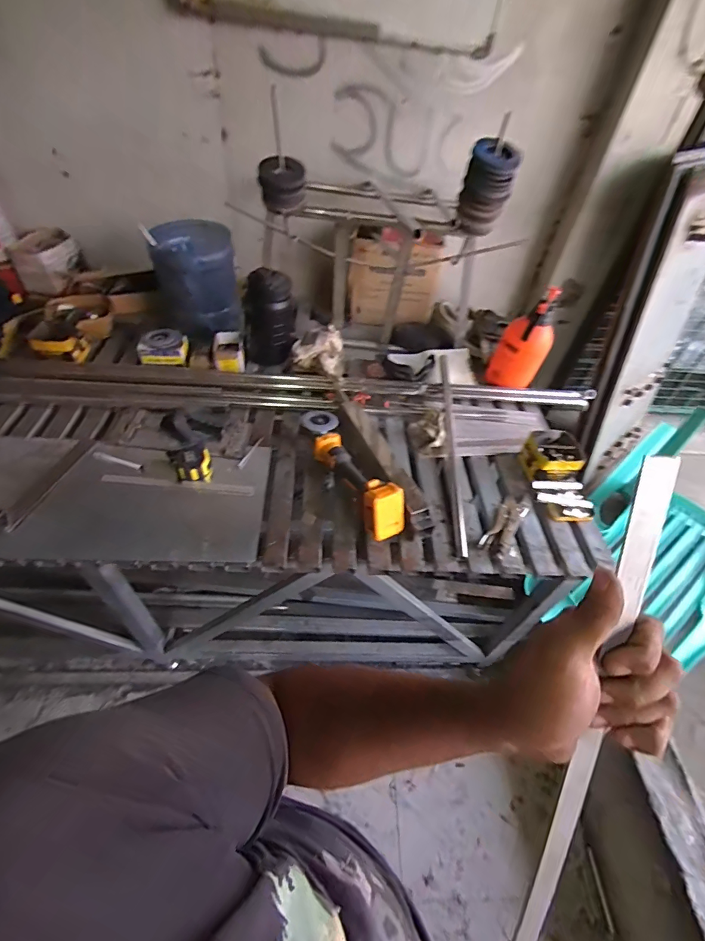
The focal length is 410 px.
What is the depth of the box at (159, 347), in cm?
127.2
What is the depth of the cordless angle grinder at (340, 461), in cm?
101.5
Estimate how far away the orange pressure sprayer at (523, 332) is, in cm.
128.5
